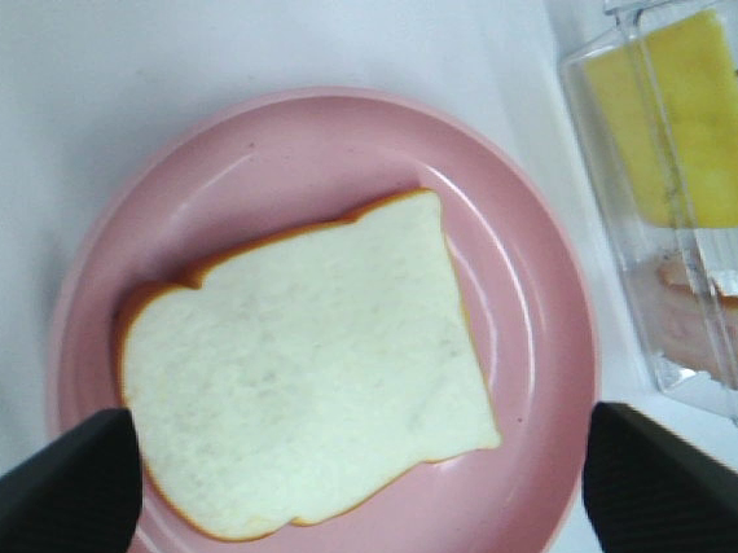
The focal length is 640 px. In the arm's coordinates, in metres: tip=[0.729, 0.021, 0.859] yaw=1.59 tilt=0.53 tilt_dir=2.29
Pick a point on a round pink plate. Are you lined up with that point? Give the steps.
Round pink plate: pixel (443, 544)
Going straight down, the gripper lands at: (230, 366)
Error right in the picture ~ 0.094 m
Error up in the picture ~ -0.082 m
Picture right, in the arm's axes = (cos(yaw), sin(yaw)) = (cos(1.59), sin(1.59)) = (-0.019, 1.000)
Picture up, in the arm's axes = (-sin(yaw), cos(yaw)) = (-1.000, -0.019)
Move = error right * picture right + error up * picture up = 0.094 * (-0.019, 1.000) + (-0.082) * (-1.000, -0.019) = (0.080, 0.096) m
Goal = tip + move = (0.729, 0.021) + (0.080, 0.096) = (0.809, 0.117) m
Distance to move = sqrt(0.080**2 + 0.096**2) = 0.125 m
Lined up (within 0.02 m)? 0.125 >= 0.02, so no
